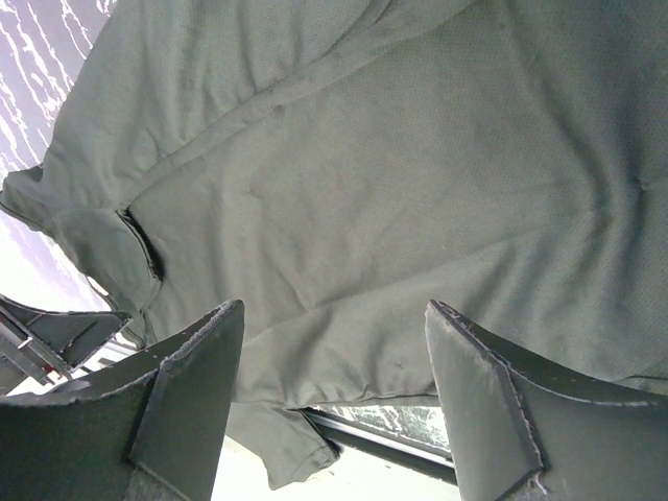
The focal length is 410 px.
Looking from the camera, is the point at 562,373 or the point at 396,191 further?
the point at 396,191

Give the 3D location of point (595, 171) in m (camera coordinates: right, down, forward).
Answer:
(0.108, -0.035, 0.169)

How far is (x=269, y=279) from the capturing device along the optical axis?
0.317 metres

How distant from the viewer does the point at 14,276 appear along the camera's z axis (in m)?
0.645

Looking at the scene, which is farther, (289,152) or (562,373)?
(289,152)

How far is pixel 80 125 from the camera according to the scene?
1.098ft

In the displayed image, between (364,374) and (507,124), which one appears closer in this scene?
(507,124)

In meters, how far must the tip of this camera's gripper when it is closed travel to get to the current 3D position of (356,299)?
0.133

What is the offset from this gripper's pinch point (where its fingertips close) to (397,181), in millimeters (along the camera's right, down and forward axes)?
(33, -59, 69)

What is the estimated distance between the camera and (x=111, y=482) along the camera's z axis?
6.5 cm

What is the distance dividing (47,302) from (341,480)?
525mm

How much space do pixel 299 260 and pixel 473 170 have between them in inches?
5.48

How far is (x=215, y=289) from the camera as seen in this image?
36.6cm

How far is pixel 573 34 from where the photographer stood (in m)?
0.149

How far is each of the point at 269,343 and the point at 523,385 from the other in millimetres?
315

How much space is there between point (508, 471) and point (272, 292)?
0.261 meters

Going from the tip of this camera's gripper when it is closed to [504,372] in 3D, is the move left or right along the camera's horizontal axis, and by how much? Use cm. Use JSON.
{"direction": "right", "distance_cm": 3.5}

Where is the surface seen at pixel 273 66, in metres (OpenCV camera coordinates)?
(-0.034, -0.101, 0.218)

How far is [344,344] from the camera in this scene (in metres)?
0.314

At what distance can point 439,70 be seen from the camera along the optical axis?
0.179 meters

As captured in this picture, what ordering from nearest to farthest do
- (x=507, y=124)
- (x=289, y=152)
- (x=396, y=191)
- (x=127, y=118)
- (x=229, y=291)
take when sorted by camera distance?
(x=507, y=124) < (x=396, y=191) < (x=289, y=152) < (x=127, y=118) < (x=229, y=291)

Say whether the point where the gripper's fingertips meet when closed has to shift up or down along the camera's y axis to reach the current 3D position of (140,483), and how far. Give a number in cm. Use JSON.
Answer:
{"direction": "down", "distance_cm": 2.2}

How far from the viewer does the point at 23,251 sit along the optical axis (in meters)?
0.562

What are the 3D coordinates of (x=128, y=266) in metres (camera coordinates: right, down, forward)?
(-0.220, 0.012, 0.426)

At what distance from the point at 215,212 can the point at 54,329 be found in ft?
0.754

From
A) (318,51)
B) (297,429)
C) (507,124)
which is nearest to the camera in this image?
(507,124)

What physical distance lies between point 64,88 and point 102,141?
48 mm
